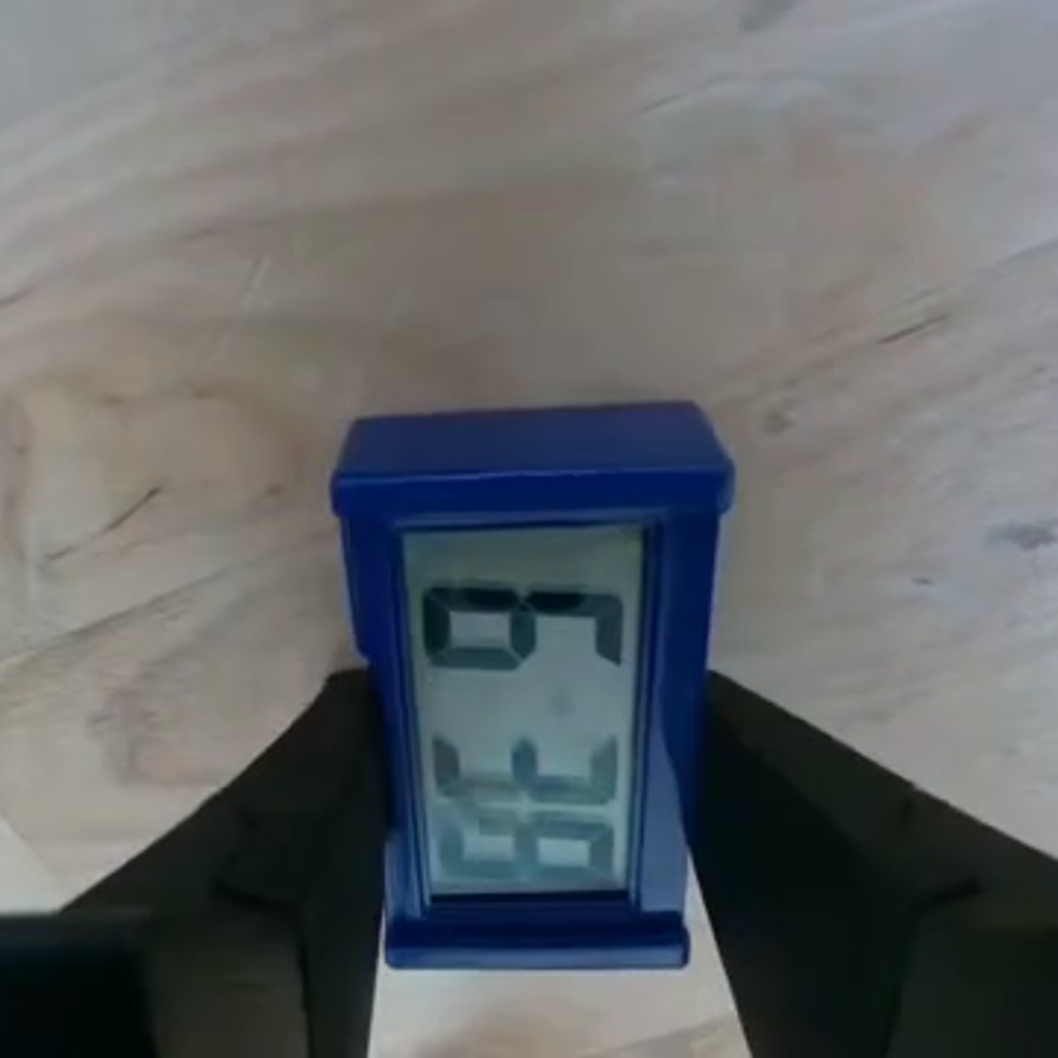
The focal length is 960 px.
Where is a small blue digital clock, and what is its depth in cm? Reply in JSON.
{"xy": [527, 677], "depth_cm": 9.4}
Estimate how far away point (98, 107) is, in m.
0.078
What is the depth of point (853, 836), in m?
0.066
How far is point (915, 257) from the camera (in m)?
0.084
